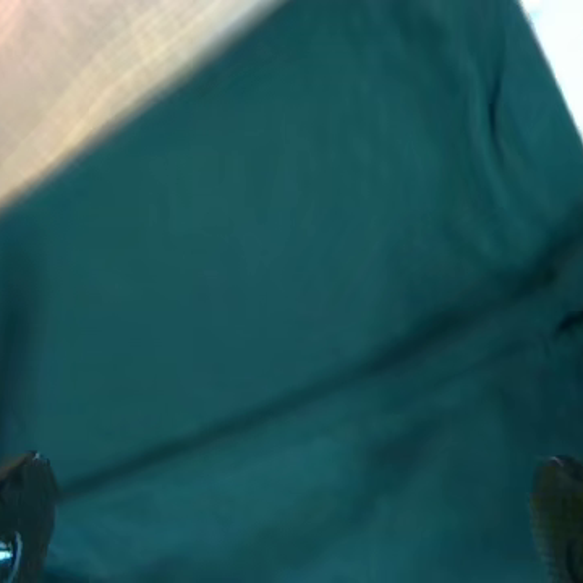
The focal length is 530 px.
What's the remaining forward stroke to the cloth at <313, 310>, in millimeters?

168 millimeters

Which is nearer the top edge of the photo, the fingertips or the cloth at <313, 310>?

the cloth at <313, 310>

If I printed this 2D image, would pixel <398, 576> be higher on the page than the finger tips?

no

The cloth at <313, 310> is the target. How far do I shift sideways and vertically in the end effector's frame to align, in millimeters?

10 millimeters to the right, then 50 millimeters down

